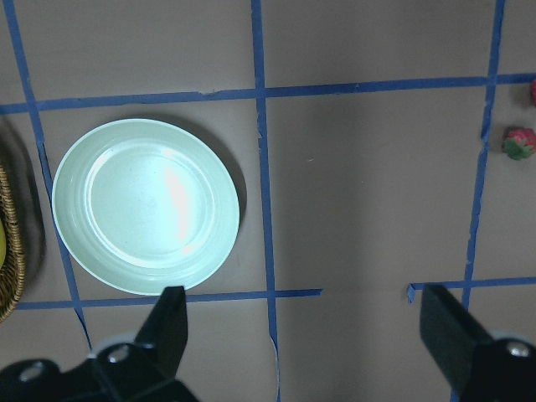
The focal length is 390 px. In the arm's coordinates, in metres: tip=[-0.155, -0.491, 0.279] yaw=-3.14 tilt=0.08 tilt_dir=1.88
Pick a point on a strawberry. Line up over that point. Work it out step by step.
Strawberry: pixel (520, 141)
Going straight down, the gripper lands at: (284, 164)
Gap right in the picture ≈ 0.237 m
Gap up in the picture ≈ 0.024 m
Picture right, in the arm's axes = (cos(yaw), sin(yaw)) = (cos(-3.14), sin(-3.14)) = (-1.000, -0.002)
Picture up, in the arm's axes = (-sin(yaw), cos(yaw)) = (0.002, -1.000)
Move = gap right · picture right + gap up · picture up = 0.237 · (-1.000, -0.002) + 0.024 · (0.002, -1.000) = (-0.237, -0.024) m
Target = tip + move = (-0.155, -0.491) + (-0.237, -0.024) = (-0.392, -0.515) m
Length of the move = √((-0.237)² + (-0.024)²) = 0.238 m
Lined up before the move (within 0.02 m)? 0.238 ≥ 0.02, so no
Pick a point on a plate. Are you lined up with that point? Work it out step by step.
Plate: pixel (146, 200)
Going straight down, the gripper lands at: (284, 164)
Gap right in the picture ≈ -0.151 m
Gap up in the picture ≈ -0.037 m
Picture right, in the arm's axes = (cos(yaw), sin(yaw)) = (cos(-3.14), sin(-3.14)) = (-1.000, -0.002)
Picture up, in the arm's axes = (-sin(yaw), cos(yaw)) = (0.002, -1.000)
Move = gap right · picture right + gap up · picture up = -0.151 · (-1.000, -0.002) + (-0.037) · (0.002, -1.000) = (0.151, 0.037) m
Target = tip + move = (-0.155, -0.491) + (0.151, 0.037) = (-0.004, -0.454) m
Length of the move = √(0.151² + 0.037²) = 0.155 m
Lined up (within 0.02 m)? 0.155 ≥ 0.02, so no
